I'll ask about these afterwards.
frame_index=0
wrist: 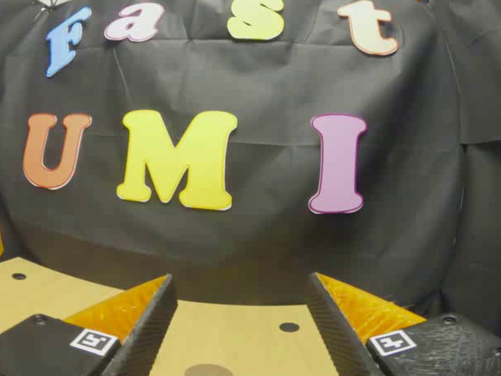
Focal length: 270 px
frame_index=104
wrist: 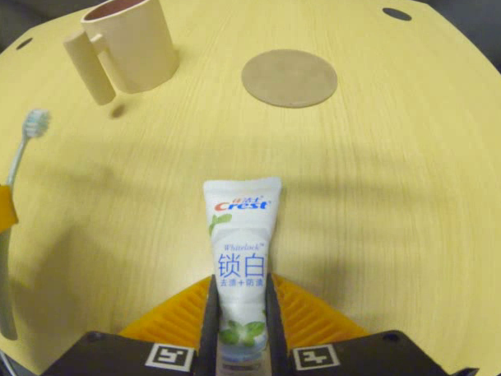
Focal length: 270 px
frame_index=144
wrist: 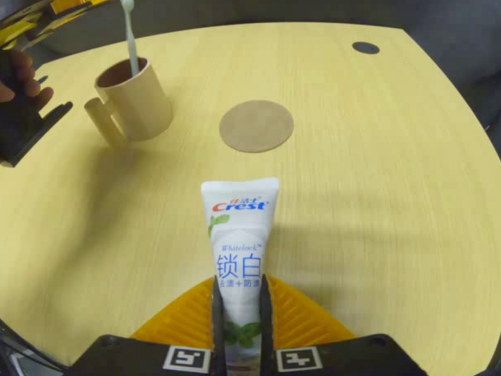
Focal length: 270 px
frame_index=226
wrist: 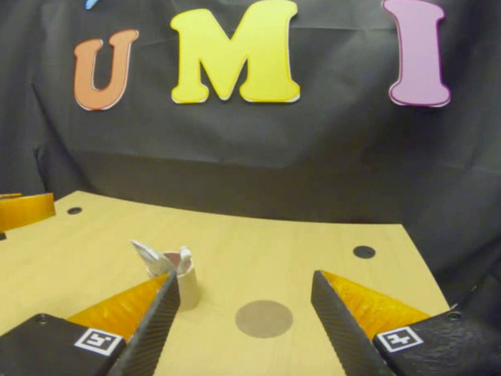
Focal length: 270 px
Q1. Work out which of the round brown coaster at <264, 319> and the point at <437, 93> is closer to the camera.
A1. Should be the round brown coaster at <264, 319>.

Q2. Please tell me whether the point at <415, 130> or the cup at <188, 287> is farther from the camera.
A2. The point at <415, 130> is further.

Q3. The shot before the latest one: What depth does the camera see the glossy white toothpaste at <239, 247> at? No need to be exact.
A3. I'd say 14 centimetres.

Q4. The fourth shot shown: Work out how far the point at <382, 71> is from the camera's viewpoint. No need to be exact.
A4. Around 53 centimetres.

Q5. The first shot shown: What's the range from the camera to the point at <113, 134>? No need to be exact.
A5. It's about 79 centimetres away.

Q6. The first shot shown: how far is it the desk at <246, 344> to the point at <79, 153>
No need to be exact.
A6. ~86 centimetres

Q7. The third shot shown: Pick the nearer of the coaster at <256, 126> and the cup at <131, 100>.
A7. Closer: the cup

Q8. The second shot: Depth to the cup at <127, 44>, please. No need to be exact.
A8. It's 18 centimetres away.

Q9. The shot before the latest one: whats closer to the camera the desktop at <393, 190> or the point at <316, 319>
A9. The point at <316, 319> is nearer.

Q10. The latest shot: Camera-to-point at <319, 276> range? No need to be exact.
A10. It's about 14 centimetres away.

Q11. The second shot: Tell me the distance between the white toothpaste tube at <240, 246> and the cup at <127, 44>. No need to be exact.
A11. 20 centimetres

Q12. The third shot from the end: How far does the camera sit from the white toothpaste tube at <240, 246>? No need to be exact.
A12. Depth: 14 centimetres.

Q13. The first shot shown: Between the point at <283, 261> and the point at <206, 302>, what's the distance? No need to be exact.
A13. Around 30 centimetres.

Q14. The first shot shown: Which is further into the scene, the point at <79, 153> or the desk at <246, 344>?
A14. The point at <79, 153>, by depth.

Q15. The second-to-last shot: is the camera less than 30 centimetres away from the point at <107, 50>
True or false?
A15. false

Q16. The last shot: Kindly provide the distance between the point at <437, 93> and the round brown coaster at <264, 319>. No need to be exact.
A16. About 68 centimetres.

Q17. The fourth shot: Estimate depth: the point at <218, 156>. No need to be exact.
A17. About 72 centimetres from the camera.

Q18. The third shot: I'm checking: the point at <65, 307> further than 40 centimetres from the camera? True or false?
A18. false

